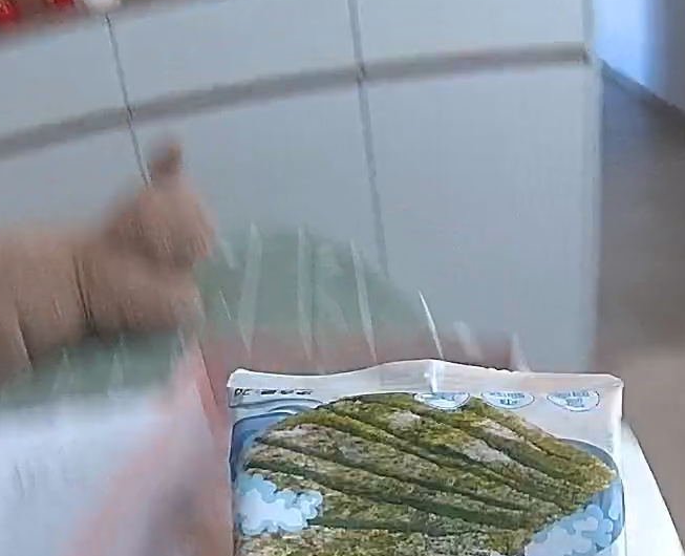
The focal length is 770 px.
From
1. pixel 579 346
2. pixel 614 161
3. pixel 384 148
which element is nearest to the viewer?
pixel 384 148

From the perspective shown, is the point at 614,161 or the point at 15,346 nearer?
the point at 15,346

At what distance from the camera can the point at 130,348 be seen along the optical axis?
2.055ft

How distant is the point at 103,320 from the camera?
61.2cm

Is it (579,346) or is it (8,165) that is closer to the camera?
(8,165)

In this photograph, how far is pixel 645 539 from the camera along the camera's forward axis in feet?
1.25

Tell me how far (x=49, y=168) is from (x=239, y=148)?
0.36m

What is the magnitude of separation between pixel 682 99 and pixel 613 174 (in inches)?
30.84

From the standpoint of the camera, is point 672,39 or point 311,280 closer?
point 311,280

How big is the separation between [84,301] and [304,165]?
0.88 meters

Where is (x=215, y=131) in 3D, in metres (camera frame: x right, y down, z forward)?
(-0.233, -0.270, 1.407)

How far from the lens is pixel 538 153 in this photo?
1453 mm

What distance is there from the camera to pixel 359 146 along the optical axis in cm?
143.5

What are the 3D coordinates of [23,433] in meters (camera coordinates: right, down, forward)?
(-0.241, 0.109, 0.547)

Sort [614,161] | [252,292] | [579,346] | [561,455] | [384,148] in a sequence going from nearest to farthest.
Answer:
[561,455], [252,292], [384,148], [579,346], [614,161]

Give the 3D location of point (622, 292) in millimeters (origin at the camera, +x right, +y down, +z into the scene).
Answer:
(768, 27, 2071)

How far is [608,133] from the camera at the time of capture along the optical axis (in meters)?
3.16

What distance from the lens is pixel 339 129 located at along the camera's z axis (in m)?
1.42

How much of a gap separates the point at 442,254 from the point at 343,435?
142.4 cm

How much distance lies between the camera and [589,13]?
133.3cm

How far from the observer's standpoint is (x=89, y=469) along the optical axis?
1.640 feet

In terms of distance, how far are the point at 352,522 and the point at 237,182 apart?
135.6cm

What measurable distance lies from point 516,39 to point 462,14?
4.36 inches
